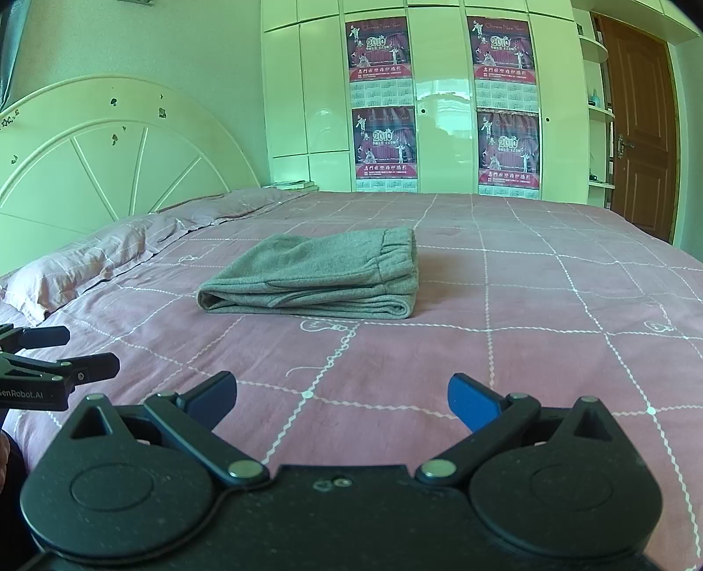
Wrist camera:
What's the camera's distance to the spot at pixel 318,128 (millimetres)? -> Its depth is about 1904 mm.
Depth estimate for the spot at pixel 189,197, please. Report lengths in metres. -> Around 1.405 m.
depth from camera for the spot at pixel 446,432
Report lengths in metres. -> Roughly 0.215 m from the viewpoint.
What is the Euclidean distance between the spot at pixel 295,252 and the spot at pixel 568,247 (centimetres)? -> It comes to 58.4 cm.
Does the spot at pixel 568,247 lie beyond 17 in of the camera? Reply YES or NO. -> YES
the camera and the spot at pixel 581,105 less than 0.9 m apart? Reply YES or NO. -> NO
